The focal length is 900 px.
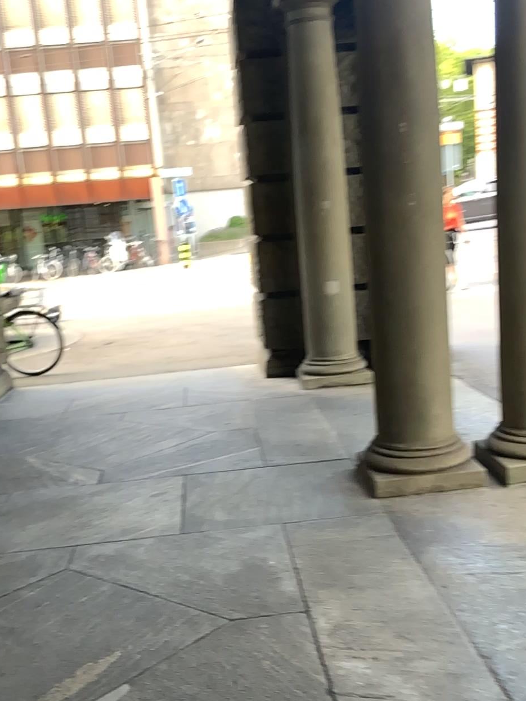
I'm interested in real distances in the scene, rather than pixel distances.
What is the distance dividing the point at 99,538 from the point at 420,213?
2.21 metres

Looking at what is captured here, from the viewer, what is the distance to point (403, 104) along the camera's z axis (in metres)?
4.38

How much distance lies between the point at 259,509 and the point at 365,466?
599mm

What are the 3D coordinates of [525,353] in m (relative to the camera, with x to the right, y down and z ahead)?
(1.36, 0.02, 4.65)

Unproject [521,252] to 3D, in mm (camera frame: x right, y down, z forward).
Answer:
(1310, -497, 4567)

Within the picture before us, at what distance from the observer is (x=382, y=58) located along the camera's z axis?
431 cm

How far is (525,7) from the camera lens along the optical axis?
4.36 m

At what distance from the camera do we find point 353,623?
10.3 ft

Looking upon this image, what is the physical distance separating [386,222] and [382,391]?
0.86 metres

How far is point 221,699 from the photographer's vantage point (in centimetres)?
271

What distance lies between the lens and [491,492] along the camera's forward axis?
4.45m

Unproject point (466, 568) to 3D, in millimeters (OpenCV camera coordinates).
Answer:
(814, 871, 3551)

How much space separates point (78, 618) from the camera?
3357 millimetres

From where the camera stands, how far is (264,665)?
9.49 ft

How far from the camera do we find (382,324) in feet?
15.1
